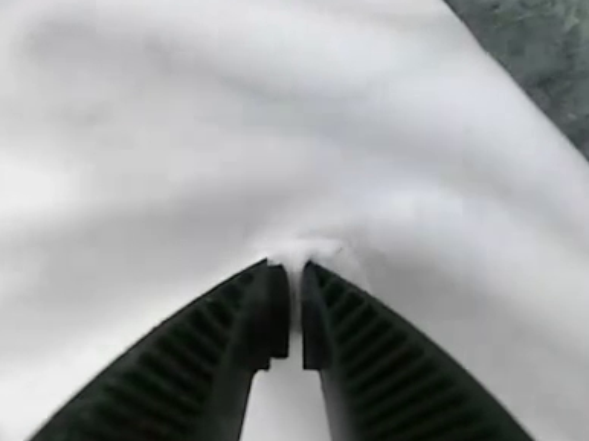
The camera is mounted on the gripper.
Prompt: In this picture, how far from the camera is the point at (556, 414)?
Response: 0.149 m.

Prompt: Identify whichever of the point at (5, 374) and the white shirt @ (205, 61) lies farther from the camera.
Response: The point at (5, 374).

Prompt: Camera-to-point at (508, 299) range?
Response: 0.136 m.

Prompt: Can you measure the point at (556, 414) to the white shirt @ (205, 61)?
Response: 0.104 m.

